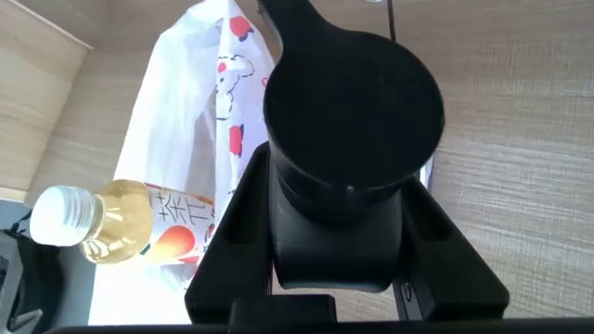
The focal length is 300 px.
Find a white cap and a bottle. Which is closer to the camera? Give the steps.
White cap: at (65, 209), depth ≈ 19.9 cm
Bottle: at (139, 222), depth ≈ 23.5 cm
Comparison: 19.9 < 23.5
Answer: white cap
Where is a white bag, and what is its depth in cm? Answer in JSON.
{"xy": [192, 138], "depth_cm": 37.6}
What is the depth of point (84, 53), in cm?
61.9
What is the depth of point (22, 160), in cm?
56.5
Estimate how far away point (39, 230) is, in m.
0.198
